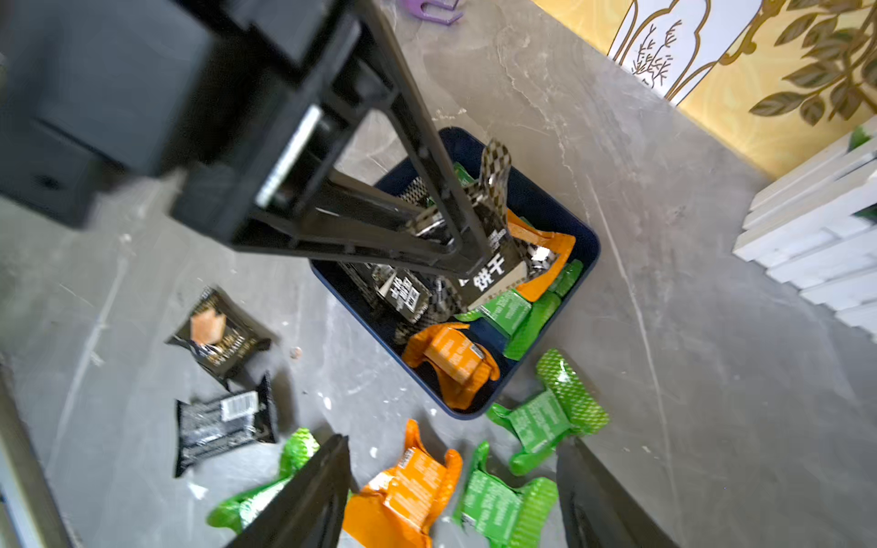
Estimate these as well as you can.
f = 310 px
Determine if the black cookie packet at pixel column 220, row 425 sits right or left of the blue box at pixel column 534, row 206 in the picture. Left.
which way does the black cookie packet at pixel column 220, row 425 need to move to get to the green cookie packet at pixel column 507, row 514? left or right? Right.
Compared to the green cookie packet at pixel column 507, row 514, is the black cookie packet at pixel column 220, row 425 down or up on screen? Up.
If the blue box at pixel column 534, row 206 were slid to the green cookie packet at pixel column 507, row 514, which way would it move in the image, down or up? Down.
